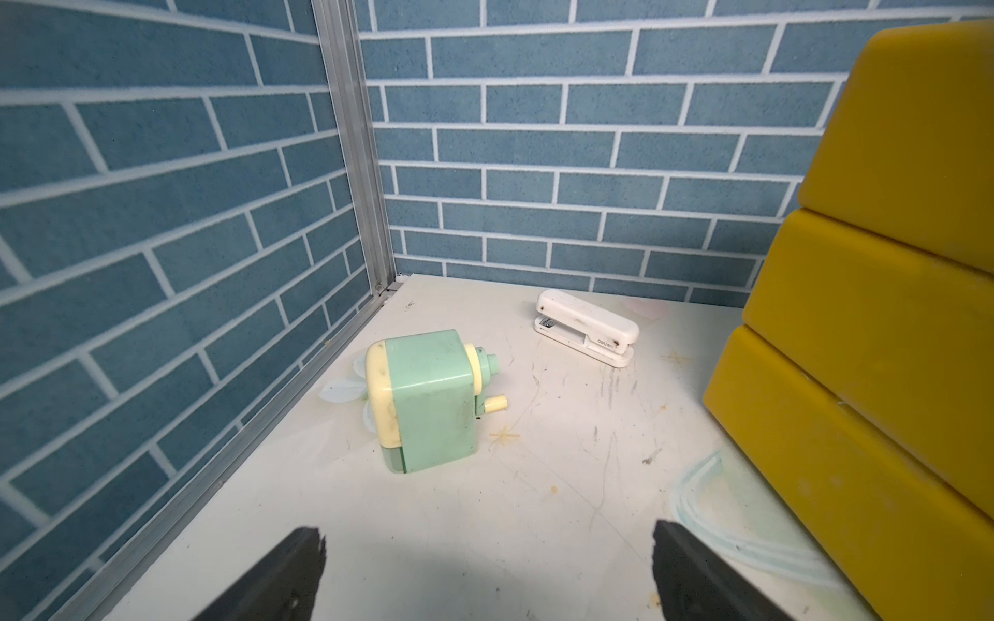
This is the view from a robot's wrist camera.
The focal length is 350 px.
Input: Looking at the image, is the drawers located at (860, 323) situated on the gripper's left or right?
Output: Right.
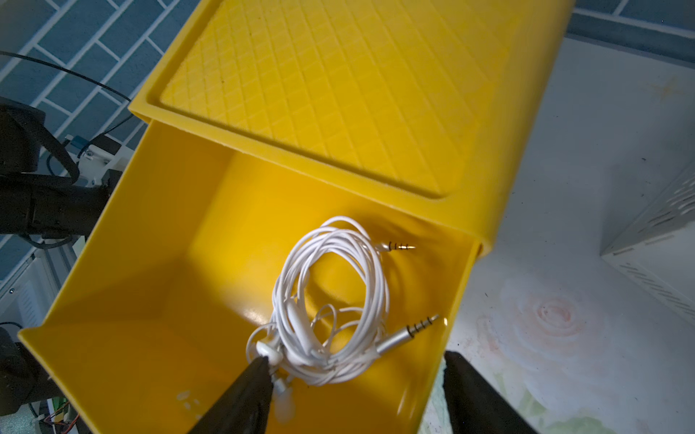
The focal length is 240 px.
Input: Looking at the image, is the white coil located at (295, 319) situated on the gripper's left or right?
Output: Left.
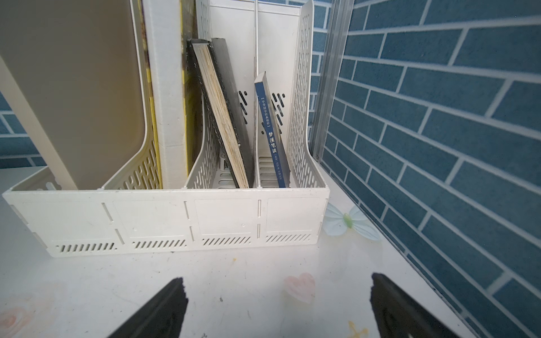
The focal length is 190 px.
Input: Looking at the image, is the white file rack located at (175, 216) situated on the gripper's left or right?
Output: Left.
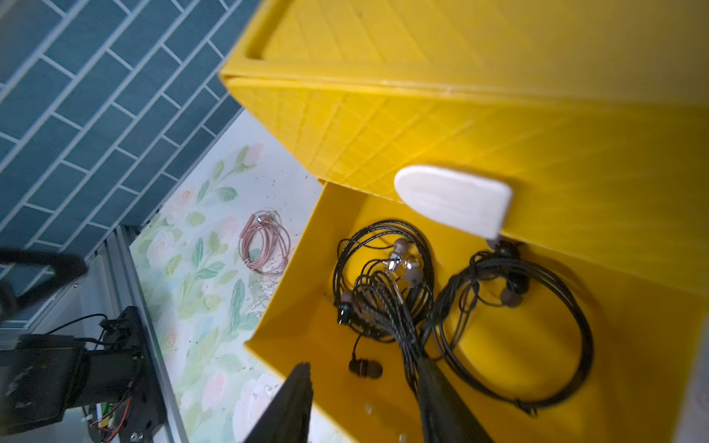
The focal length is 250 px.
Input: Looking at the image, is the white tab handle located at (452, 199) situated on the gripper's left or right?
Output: Right.
